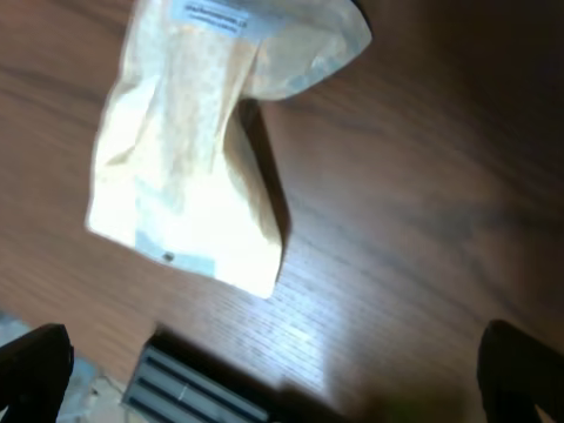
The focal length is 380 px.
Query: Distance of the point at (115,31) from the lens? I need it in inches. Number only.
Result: 10.3
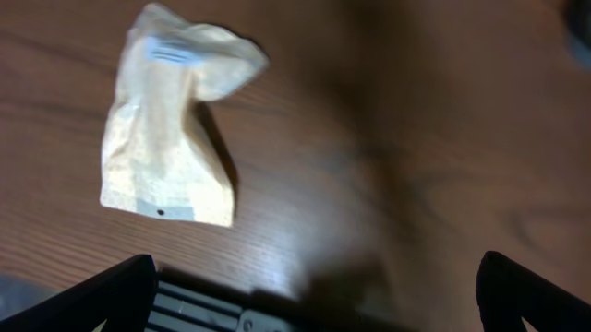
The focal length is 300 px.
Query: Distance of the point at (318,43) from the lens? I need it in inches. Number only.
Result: 12.7
